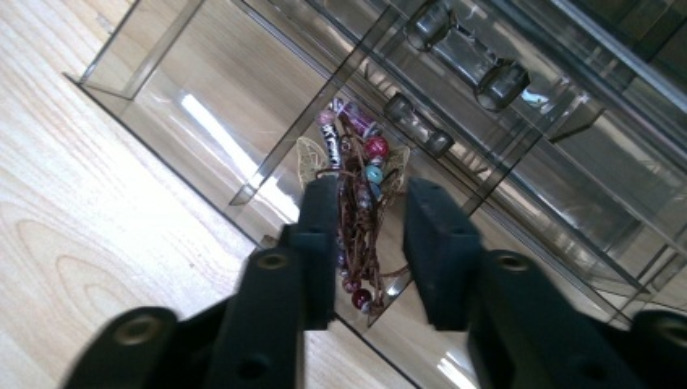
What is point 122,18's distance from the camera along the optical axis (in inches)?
7.51

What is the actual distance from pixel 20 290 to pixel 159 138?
10.9 centimetres

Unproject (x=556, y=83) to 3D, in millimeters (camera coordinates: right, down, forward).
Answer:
(109, -56, 178)

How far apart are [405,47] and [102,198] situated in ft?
0.58

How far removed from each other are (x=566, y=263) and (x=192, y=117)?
8.06 inches

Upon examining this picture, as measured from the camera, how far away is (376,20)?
0.18 meters

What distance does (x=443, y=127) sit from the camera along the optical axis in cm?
17.9

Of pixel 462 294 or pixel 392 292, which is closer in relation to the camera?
pixel 462 294

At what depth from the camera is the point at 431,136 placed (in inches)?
7.03

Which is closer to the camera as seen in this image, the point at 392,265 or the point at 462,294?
the point at 462,294

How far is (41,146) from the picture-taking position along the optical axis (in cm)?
18.9

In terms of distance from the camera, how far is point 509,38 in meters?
0.18

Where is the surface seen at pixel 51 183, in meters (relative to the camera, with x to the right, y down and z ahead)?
(-0.156, -0.005, 0.187)

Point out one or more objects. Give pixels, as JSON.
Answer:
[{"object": "tangled beaded bracelet", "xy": [357, 162]}]

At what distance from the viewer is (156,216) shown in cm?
18.4

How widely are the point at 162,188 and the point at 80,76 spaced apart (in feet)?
0.26

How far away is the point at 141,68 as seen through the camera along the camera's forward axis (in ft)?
0.62
